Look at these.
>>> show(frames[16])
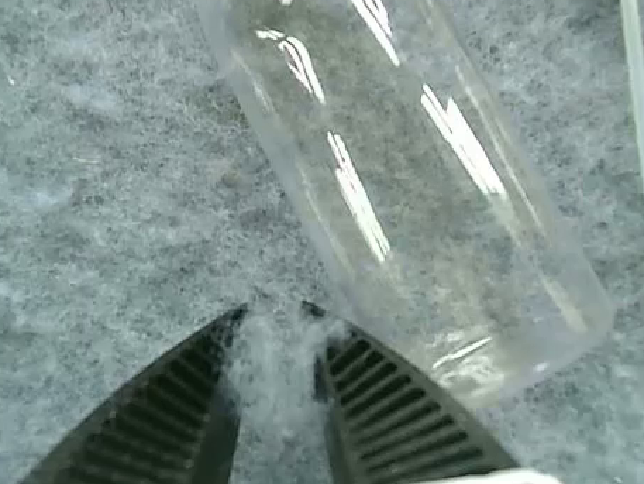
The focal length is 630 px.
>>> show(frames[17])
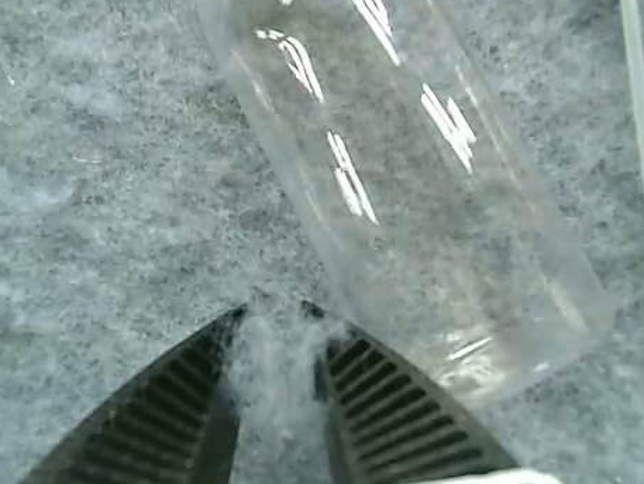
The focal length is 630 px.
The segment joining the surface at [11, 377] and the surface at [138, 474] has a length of 7 cm.
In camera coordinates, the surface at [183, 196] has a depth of 14 cm.
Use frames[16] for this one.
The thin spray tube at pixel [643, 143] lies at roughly 14 cm from the camera.
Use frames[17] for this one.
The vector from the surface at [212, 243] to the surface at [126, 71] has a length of 4 cm.
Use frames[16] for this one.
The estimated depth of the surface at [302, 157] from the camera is 14 cm.
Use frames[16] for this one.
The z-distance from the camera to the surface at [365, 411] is 10 cm.
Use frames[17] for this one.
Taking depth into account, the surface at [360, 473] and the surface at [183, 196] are 8 cm apart.
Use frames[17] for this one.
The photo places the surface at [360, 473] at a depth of 9 cm.
